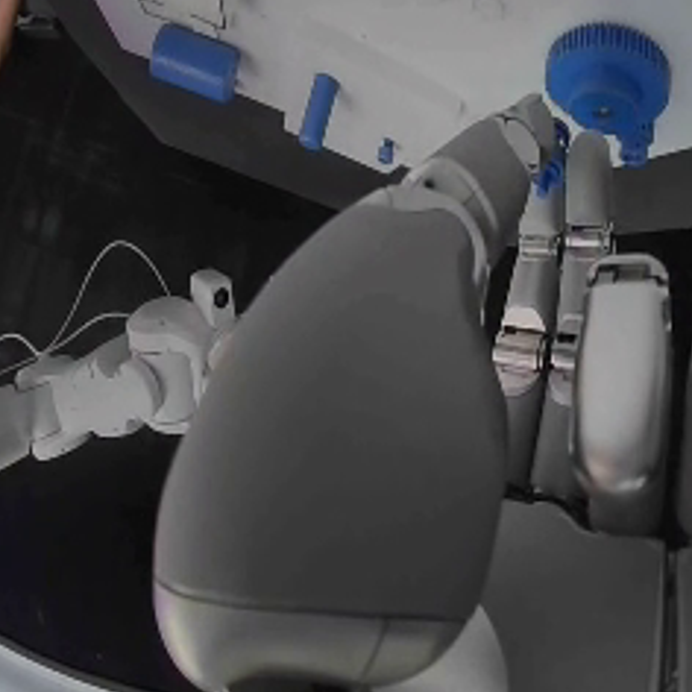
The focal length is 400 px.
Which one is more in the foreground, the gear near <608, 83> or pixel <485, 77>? The gear near <608, 83> is in front.
